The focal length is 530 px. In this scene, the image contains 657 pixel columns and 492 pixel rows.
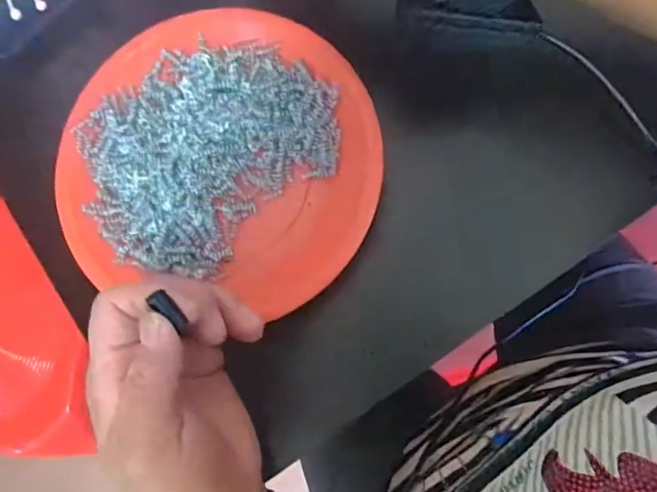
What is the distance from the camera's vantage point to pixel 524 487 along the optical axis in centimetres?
21.3

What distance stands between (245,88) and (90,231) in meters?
0.130

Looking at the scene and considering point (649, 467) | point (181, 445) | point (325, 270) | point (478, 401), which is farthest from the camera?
point (478, 401)

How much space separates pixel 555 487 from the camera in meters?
0.202

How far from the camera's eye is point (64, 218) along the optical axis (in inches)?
12.58

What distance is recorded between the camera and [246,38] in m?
0.335

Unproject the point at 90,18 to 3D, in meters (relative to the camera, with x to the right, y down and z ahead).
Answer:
(-0.167, -0.160, 0.376)

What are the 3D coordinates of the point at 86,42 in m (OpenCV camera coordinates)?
(-0.175, -0.147, 0.385)

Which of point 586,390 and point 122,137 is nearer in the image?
point 586,390

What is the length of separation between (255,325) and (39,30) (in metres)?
0.268

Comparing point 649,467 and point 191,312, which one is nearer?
point 649,467

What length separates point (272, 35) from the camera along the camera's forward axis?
33.1 cm

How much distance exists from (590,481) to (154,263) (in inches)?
9.94

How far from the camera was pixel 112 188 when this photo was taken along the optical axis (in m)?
0.330

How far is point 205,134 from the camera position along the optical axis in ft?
1.080

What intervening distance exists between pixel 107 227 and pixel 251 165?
98 mm

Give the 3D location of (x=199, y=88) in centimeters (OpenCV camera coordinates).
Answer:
(-8.1, -9.9, 33.4)

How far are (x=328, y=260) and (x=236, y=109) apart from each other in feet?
0.369

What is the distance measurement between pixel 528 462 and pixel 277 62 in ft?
0.860

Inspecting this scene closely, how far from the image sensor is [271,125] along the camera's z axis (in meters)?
0.330

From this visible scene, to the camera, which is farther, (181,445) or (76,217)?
(76,217)

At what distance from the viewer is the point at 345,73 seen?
0.317 meters

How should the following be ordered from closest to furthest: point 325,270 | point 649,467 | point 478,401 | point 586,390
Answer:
point 649,467 < point 586,390 < point 325,270 < point 478,401
